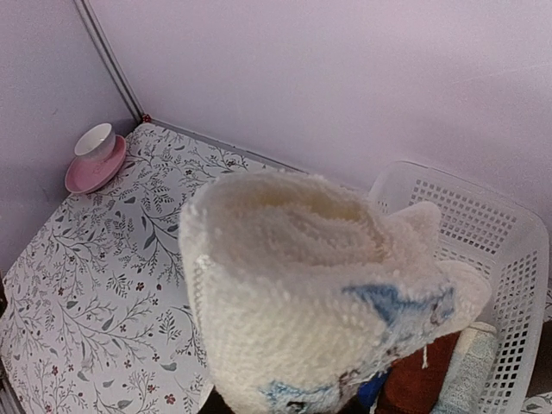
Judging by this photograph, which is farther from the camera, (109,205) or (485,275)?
(109,205)

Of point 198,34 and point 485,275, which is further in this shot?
point 198,34

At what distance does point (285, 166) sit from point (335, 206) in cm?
50.1

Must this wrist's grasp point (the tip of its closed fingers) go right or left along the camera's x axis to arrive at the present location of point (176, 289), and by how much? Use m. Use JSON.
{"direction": "left", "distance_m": 0.164}

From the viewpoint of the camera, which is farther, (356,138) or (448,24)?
(356,138)

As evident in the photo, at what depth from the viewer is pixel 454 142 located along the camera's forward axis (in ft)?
1.04

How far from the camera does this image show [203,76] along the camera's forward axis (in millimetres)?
503

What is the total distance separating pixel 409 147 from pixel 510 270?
237 millimetres

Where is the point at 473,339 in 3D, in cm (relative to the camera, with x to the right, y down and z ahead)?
(22.8, 15.7, 26.5)

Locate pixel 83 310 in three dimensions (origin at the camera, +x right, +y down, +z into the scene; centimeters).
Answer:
(-35.9, 19.6, 43.7)

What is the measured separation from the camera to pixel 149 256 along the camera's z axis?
48.8 centimetres

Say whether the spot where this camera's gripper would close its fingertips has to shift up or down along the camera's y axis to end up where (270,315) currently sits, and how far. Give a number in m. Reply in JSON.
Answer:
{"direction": "up", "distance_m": 0.032}

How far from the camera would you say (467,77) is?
245 mm

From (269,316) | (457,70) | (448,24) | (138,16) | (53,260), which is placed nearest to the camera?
(269,316)

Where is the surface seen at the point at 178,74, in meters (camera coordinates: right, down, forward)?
(-0.204, -0.268, 0.541)

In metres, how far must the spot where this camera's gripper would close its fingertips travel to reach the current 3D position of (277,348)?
0.05

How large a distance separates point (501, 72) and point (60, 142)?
0.90 meters

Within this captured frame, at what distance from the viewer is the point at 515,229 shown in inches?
12.52

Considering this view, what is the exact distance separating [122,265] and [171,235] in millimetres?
111

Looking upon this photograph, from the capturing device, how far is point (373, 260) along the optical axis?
6.5 centimetres

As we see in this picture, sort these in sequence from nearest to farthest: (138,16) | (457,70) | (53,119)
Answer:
(457,70) < (138,16) < (53,119)

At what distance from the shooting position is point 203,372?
36.0 centimetres

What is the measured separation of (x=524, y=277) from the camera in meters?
0.28

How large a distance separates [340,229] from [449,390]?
0.32 metres

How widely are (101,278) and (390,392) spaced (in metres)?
0.51

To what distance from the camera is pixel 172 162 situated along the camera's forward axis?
62.6cm

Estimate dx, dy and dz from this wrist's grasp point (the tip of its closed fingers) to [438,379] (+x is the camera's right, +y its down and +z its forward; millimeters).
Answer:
(181, 144, 164)
